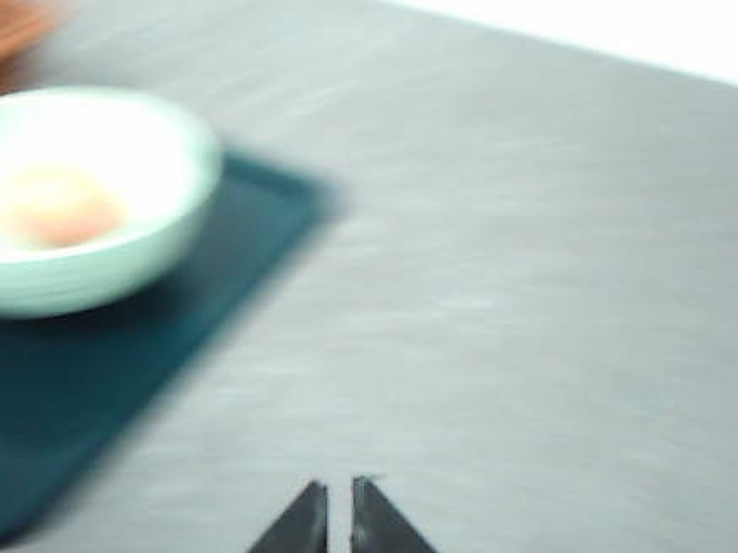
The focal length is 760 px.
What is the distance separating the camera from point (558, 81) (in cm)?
62.9

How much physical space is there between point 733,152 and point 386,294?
1.049 ft

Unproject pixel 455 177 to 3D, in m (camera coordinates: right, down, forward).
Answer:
(0.055, -0.063, 0.495)

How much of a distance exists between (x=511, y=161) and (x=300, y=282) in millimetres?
199

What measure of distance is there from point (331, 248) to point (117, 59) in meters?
0.27

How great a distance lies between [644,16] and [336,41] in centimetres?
24.9

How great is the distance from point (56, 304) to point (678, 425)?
277 millimetres

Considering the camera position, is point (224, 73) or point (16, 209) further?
point (224, 73)

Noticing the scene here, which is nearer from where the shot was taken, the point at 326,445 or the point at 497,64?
the point at 326,445

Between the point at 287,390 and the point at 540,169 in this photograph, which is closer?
the point at 287,390

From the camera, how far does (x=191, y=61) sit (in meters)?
0.58

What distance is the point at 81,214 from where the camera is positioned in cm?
37.7

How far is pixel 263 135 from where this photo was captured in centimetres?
50.9

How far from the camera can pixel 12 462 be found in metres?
0.28

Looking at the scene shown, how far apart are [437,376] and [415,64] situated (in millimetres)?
350

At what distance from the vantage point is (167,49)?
0.60m

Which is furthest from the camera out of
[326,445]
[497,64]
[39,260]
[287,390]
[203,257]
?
[497,64]

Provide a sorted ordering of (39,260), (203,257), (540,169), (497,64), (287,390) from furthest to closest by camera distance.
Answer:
1. (497,64)
2. (540,169)
3. (203,257)
4. (287,390)
5. (39,260)

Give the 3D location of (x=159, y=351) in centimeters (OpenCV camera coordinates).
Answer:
(-9.4, 3.3, 33.5)

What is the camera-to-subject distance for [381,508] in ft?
0.36

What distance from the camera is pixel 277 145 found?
1.645 feet

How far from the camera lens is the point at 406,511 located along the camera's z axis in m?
0.29

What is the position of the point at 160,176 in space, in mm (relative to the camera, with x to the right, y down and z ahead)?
(-98, -47, 358)
